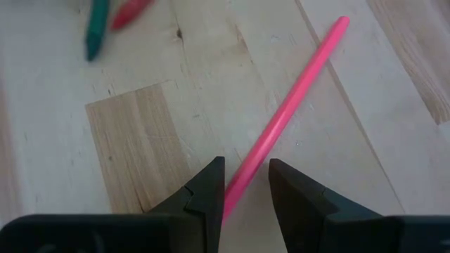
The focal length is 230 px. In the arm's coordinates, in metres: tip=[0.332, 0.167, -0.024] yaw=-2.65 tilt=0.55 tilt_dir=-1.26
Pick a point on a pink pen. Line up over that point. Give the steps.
Pink pen: at (242, 184)
Going straight down, the gripper lands at: (247, 167)
Offset right in the image: about -0.004 m
Offset up in the image: about -0.007 m
Image right, in the arm's axes = (cos(yaw), sin(yaw)) = (cos(-2.65), sin(-2.65)) = (-0.882, -0.472)
Image up, in the arm's axes = (-sin(yaw), cos(yaw)) = (0.472, -0.882)
Move = offset right * image right + offset up * image up = -0.004 * (-0.882, -0.472) + (-0.007) * (0.472, -0.882) = (0.000, 0.008) m
New position = tip + move = (0.332, 0.167) + (0.000, 0.008) = (0.332, 0.175) m
Length of the move = sqrt(0.000^2 + 0.008^2) = 0.008 m
Already lined up (within 0.02 m)? 0.008 < 0.02, so yes
